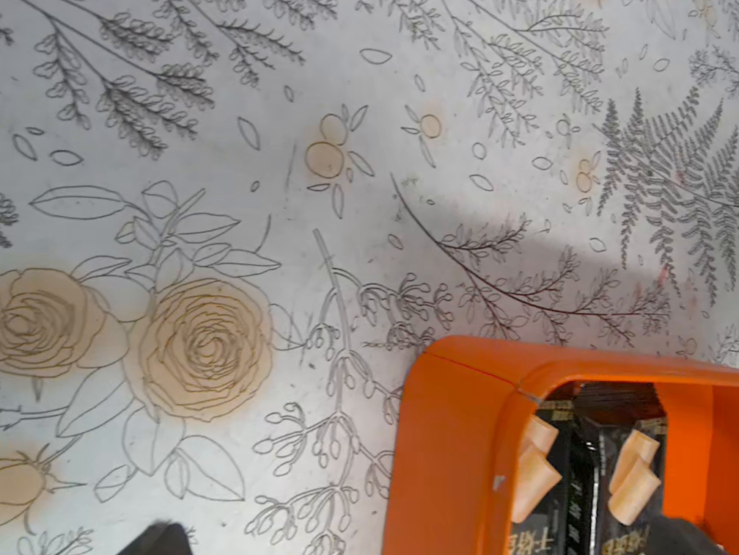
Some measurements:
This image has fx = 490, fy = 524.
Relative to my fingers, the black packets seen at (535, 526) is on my right.
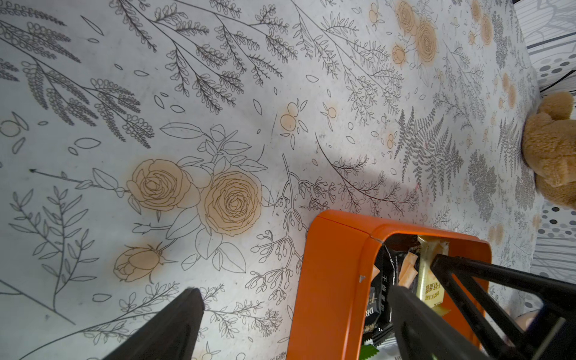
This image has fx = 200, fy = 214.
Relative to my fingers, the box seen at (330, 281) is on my right.
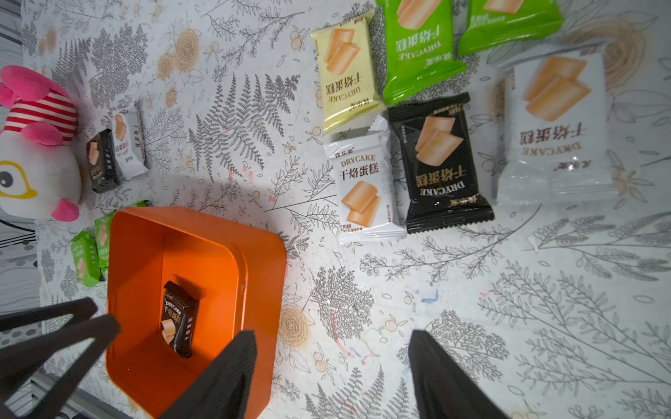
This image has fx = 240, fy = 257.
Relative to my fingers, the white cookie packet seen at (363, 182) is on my right.
